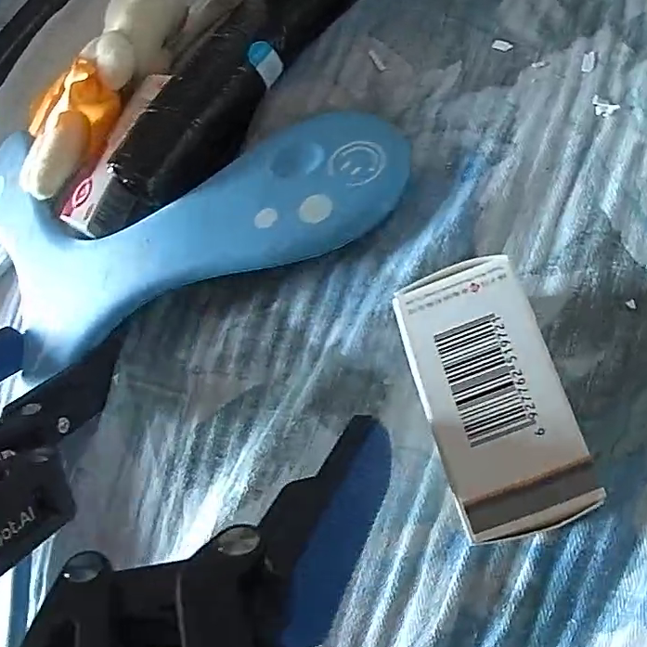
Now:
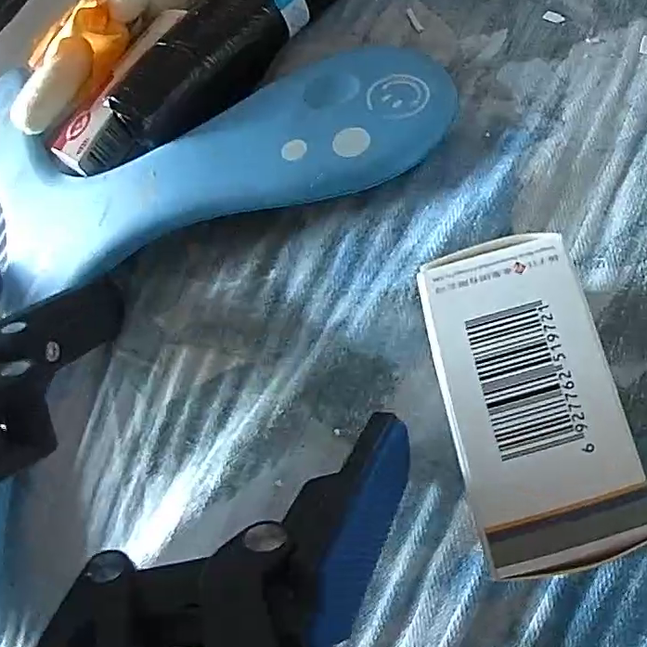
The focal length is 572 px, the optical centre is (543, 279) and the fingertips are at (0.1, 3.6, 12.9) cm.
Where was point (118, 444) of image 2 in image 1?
[155, 466]
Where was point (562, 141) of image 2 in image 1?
[515, 163]
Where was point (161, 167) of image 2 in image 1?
[154, 234]
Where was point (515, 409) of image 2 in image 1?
[479, 403]
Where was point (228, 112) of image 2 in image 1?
[214, 178]
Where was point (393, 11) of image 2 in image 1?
[357, 53]
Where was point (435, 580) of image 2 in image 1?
[434, 553]
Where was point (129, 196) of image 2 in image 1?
[127, 261]
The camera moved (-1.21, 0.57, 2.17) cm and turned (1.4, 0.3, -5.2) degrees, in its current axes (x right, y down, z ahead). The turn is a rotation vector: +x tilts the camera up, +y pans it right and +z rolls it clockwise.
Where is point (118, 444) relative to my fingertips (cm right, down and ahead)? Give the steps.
In image 1: (155, 466)
Lens distortion: too large to triangulate
Depth ≈ 12.2 cm
Right of the camera ≈ -11.9 cm
Down from the camera ≈ 4.6 cm
Offset = (right, down, depth) - fingertips = (-11.9, 4.6, 12.2) - (0.1, 3.6, 12.9) = (-12.0, 1.0, -0.7) cm
If I closed now, would that point be between the fingertips? no
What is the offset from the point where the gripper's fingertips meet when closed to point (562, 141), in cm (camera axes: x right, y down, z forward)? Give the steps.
In image 1: (515, 163)
Lens distortion: small
Corrected for the turn = (515, 163) rotated by (-1.4, -0.3, 5.2) degrees = (522, 175)
Parallax in x = 522 - 562 = -40 px
Pixels from centre = 522 - 543 = -21 px
Depth = (focal length × move right - pixels from centre × move ahead) / parallax = (572 × (-1.21) - (-21) × 2.17) / (-40) = (-692.12 - (-45.57)) / (-40) = -646.55 / (-40) = 16.2 cm
Right of the camera = (x - centre x) × depth / focal length = (562 - 543) × 16.2 / 572 = 0.5 cm
Down from the camera = (y - centre y) × depth / focal length = (141 - 279) × 16.2 / 572 = -3.9 cm
Offset = (right, down, depth) - fingertips = (0.5, -3.9, 16.2) - (0.1, 3.6, 12.9) = (0.4, -7.5, 3.3) cm
If I closed now, would that point be between the fingertips? no
